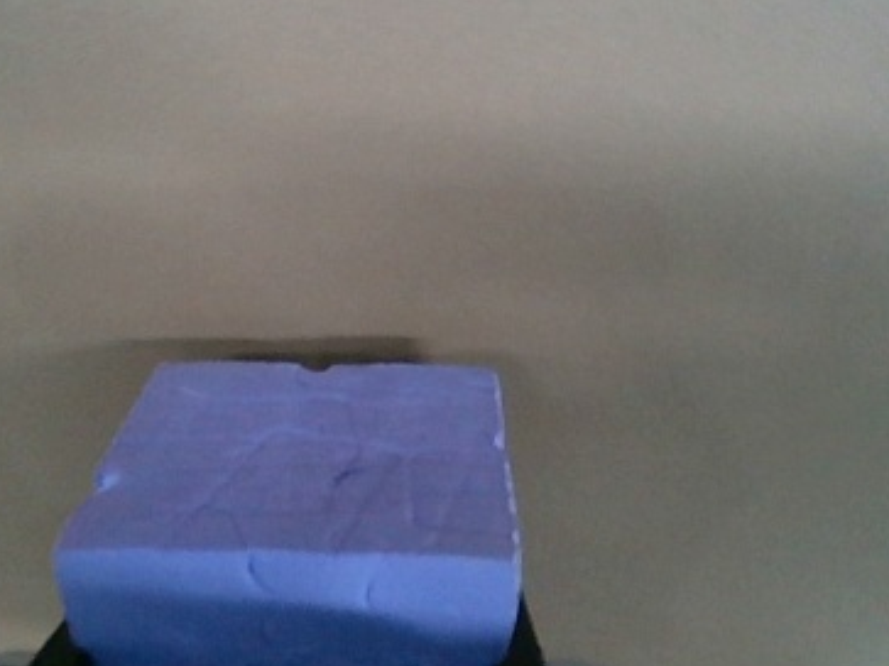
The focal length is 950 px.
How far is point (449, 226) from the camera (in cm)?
17.9
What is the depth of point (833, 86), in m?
0.173
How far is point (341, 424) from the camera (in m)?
0.148
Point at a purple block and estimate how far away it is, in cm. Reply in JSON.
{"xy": [287, 564], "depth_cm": 11.8}
